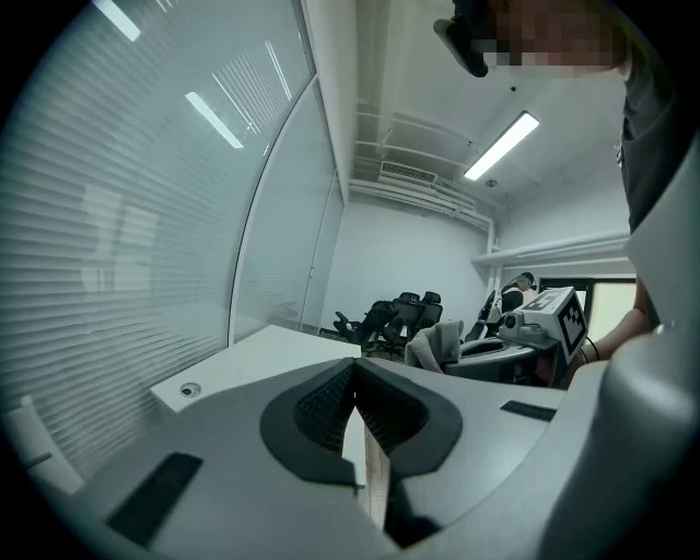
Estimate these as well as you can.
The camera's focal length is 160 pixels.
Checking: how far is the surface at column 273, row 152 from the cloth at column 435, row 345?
approx 901 millimetres
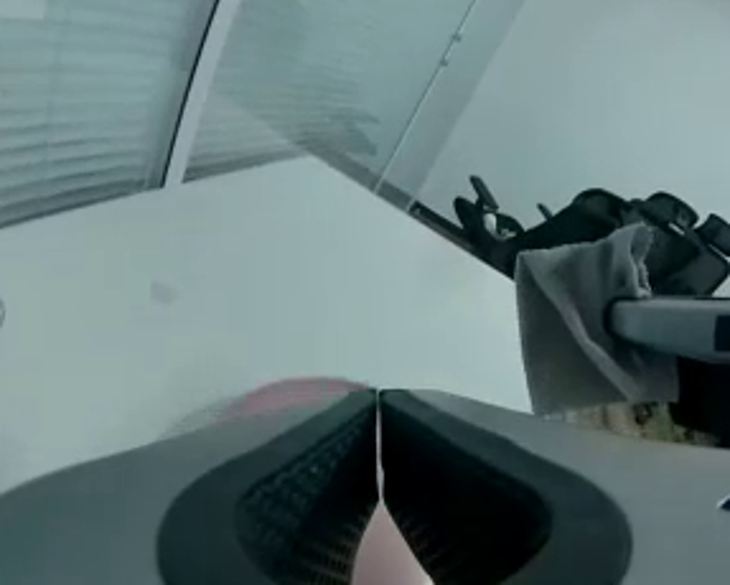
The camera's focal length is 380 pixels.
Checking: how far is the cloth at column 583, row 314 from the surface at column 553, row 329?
approx 20 millimetres
